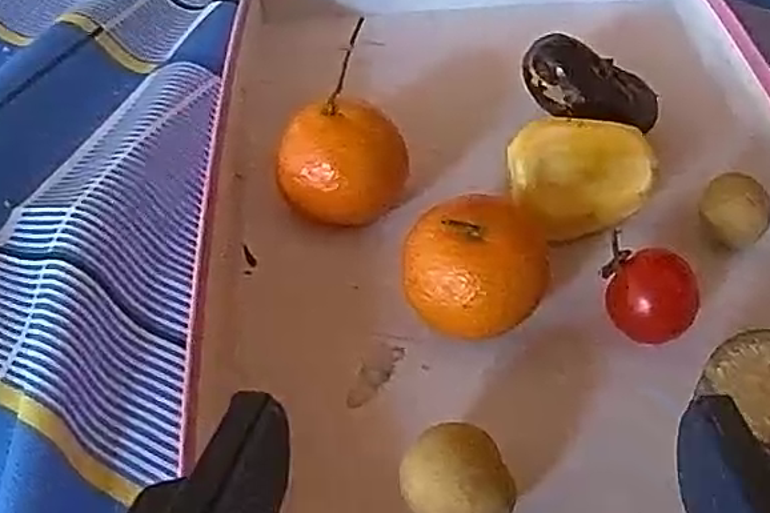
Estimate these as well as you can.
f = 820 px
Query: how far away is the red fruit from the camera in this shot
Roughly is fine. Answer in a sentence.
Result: From the lens, the red fruit is about 22 cm away.
